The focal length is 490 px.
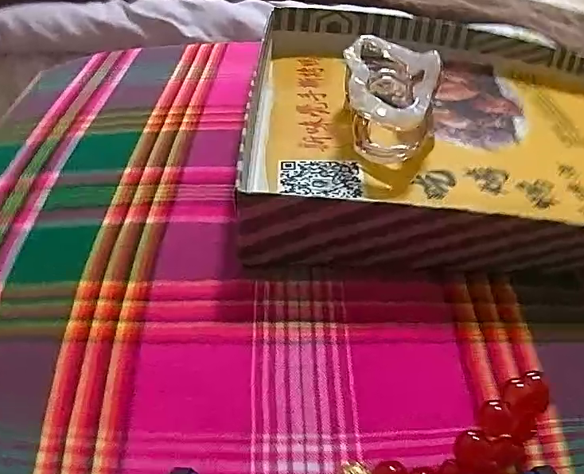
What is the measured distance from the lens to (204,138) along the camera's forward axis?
0.838 feet

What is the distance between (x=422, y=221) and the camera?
0.166 m

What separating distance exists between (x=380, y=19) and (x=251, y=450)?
0.311 m

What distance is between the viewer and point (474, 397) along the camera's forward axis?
146 mm

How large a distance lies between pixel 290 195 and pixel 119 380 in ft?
0.269

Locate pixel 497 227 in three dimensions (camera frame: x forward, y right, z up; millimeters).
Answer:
(166, 74, 5)

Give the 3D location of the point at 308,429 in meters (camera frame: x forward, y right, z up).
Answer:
(0.138, 0.004, -0.057)

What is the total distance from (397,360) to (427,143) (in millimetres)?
137

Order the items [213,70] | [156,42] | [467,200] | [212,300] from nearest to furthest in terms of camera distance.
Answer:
[212,300]
[467,200]
[213,70]
[156,42]

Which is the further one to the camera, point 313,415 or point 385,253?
point 385,253

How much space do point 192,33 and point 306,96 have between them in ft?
1.211

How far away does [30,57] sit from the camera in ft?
1.896

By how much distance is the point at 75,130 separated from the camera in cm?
26.6

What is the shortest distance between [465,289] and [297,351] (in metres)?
0.072

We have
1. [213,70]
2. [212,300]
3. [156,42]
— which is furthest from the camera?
[156,42]

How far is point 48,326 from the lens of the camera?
164 mm

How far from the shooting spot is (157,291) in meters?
0.177

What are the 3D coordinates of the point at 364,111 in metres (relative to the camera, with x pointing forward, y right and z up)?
(0.214, 0.030, 0.057)

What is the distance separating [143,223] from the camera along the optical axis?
20.4 cm

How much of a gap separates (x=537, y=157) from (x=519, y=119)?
0.044 meters

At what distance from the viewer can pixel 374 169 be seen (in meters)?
0.232

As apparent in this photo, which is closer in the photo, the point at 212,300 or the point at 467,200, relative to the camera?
the point at 212,300

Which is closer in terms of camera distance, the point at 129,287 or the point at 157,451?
the point at 157,451
